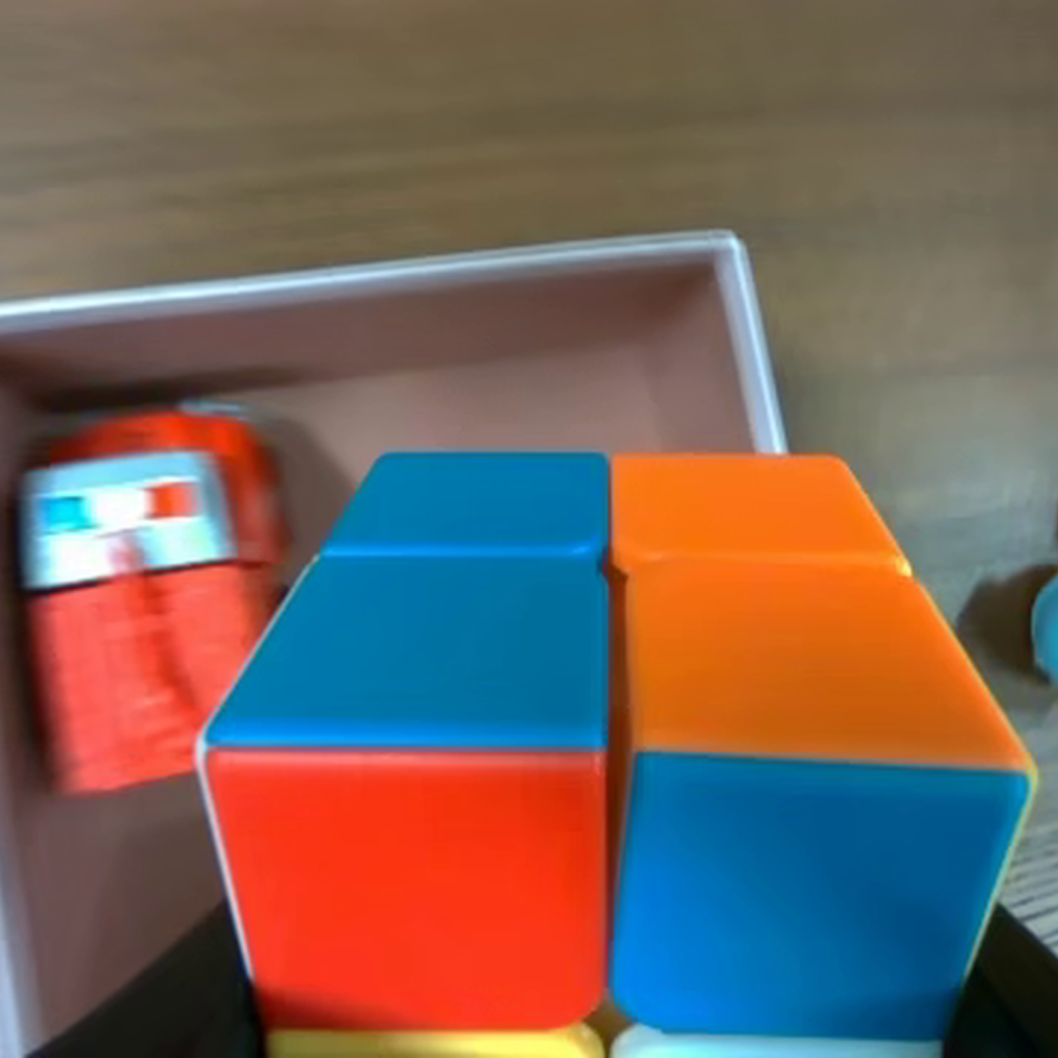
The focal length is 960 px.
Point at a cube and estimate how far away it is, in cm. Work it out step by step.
Pixel: (833, 765)
Endpoints: (630, 792), (1024, 808)
Size in the image = √((1024 − 630)² + (808 − 792)²) = 394 px
Actual size ≈ 2.4 cm
Depth = focal length × actual size ÷ size in the image = 960 × 2.4 ÷ 394 = 5.8 cm
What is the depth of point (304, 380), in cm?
29.8
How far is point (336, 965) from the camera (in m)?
0.064
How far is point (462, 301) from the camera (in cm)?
25.3
